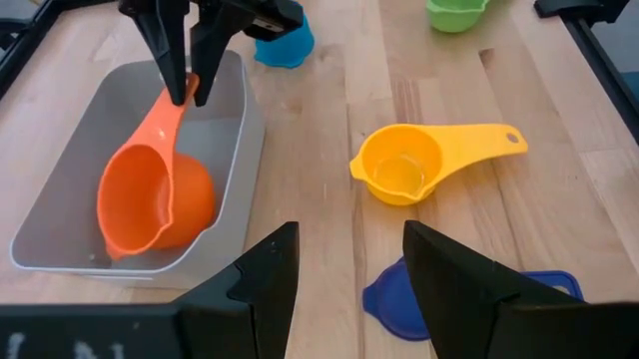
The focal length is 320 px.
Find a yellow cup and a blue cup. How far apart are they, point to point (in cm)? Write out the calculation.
Yellow cup: pixel (409, 156), depth ≈ 27.3 cm
Blue cup: pixel (283, 53), depth ≈ 36.3 cm
Offset across the image ≈ 17.1 cm
Depth offset = 36.3 − 27.3 = 9.0 cm
Total distance = √(offset across the image² + depth offset²) = √(17.1² + 9.0²) = 19.3 cm
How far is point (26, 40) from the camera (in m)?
0.49
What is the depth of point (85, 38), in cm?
49.5
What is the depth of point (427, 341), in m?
0.21
